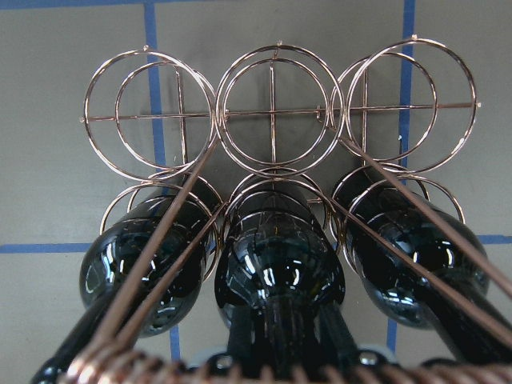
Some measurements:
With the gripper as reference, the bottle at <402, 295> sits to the right.
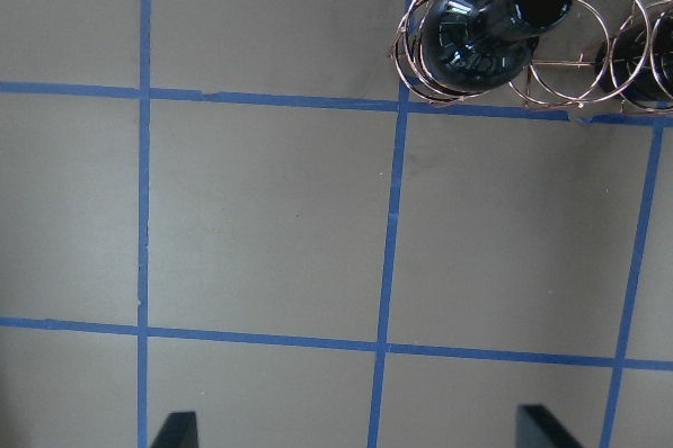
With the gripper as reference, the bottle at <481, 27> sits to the right.
